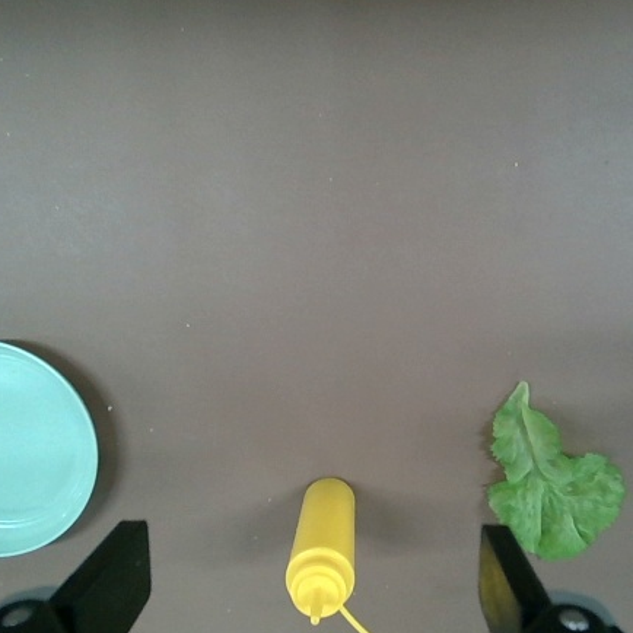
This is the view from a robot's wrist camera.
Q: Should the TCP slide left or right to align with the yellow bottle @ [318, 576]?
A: left
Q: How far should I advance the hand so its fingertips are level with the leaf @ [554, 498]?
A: roughly 13.1 inches
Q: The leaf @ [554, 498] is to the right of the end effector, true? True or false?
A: true
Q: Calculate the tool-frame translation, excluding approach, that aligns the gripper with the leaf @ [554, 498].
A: 7.7 inches to the right and 5.2 inches down
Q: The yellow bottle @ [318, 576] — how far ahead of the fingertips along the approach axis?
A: roughly 7.7 inches
